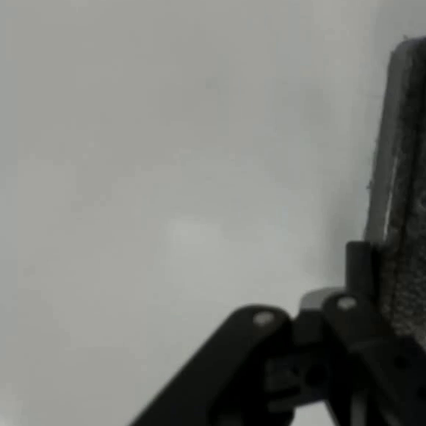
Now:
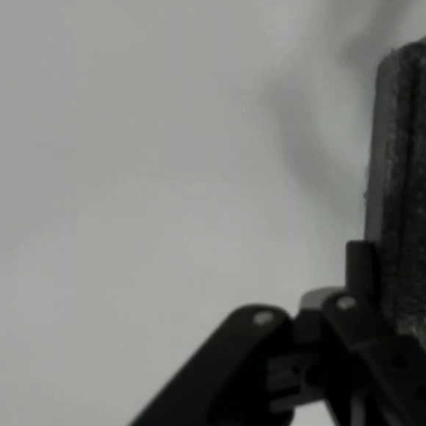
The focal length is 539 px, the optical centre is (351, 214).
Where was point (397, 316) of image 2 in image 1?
moved
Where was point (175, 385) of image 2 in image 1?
on the gripper
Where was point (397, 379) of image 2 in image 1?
on the gripper
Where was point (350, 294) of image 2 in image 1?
on the gripper
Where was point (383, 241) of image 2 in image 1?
moved
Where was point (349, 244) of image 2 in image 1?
on the gripper
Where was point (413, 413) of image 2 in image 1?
on the gripper
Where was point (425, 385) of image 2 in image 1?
on the gripper
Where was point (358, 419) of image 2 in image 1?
on the gripper
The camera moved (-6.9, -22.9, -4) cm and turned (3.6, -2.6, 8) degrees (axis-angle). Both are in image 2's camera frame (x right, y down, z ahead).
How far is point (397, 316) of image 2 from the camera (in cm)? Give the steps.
Match in image 1: it moved, so can't triangulate
Estimated depth: about 15.3 cm
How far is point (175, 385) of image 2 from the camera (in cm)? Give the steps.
Match in image 1: it moves with the camera, so can't triangulate
Estimated depth: about 9.6 cm
